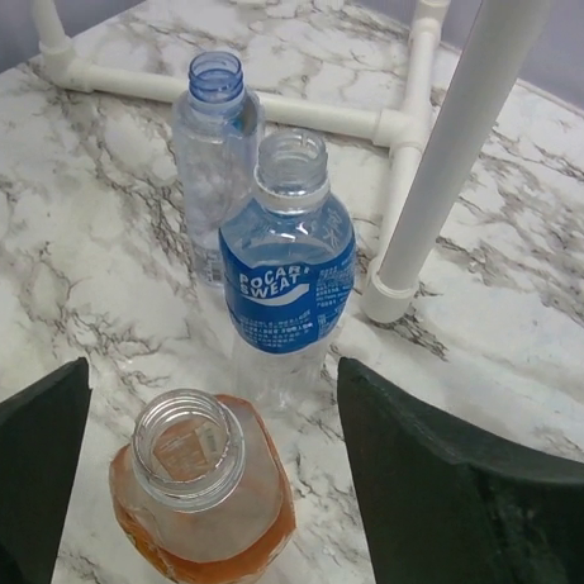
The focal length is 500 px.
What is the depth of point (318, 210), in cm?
20.3
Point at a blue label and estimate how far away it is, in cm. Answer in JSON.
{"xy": [284, 307], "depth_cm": 23.7}
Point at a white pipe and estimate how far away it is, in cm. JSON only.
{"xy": [507, 28], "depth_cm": 18.9}
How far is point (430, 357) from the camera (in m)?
0.372
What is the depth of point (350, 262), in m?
0.229
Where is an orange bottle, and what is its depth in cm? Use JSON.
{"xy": [199, 484], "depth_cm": 12.4}
